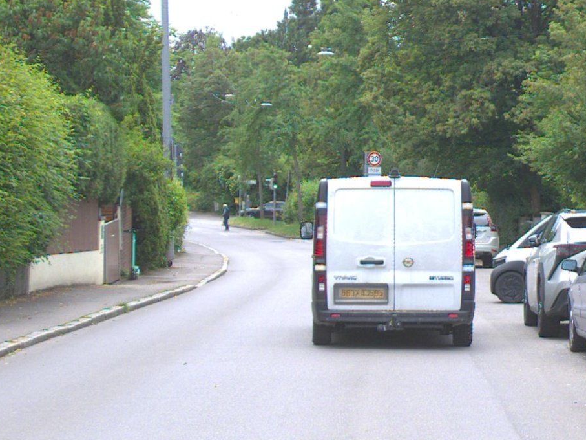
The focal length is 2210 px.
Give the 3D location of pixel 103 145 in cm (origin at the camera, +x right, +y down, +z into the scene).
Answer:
(-329, -129, 3867)

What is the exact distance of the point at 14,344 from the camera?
82.4 feet

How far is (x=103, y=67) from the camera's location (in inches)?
1726

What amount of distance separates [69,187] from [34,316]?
3994 mm

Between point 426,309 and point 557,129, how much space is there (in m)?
47.4

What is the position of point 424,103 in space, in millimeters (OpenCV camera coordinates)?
(4680, -4118, 78893)

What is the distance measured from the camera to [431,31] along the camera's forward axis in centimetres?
7637

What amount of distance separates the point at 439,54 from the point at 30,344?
51.0 metres

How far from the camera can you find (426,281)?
24.2 m

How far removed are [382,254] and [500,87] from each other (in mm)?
49071

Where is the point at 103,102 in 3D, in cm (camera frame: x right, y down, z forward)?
(-329, -203, 3878)

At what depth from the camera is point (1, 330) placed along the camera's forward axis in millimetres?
27532

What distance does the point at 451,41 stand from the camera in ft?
255

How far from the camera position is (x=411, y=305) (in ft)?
79.3

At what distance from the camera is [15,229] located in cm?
3093

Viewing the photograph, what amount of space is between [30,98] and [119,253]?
16.2 m

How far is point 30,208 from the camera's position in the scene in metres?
31.8

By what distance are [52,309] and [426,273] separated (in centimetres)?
1045
